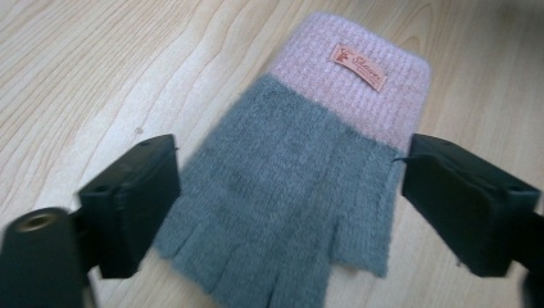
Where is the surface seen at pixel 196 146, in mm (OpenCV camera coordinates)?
(-42, -4, 155)

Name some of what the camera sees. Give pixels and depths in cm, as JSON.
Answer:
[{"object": "glove", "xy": [289, 173], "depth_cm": 14.5}]

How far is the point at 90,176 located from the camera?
14.2 cm

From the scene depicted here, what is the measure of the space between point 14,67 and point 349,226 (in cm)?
20.1

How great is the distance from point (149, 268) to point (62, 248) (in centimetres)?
8.5

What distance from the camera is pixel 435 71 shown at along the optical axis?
0.201 meters

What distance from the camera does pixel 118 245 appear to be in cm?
6.7

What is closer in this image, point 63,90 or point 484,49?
point 63,90

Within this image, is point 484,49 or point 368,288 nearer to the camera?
point 368,288

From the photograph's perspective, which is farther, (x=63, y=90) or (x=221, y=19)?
(x=221, y=19)

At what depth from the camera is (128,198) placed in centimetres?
6.6

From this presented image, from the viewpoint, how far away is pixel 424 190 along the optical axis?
0.088 meters

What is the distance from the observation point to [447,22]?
0.722 ft

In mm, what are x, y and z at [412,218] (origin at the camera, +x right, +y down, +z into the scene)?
(81, 37, 161)

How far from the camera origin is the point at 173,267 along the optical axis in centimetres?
13.2

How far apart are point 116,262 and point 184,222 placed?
0.066 meters

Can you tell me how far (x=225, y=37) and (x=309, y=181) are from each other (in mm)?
110

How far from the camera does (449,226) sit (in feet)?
0.255
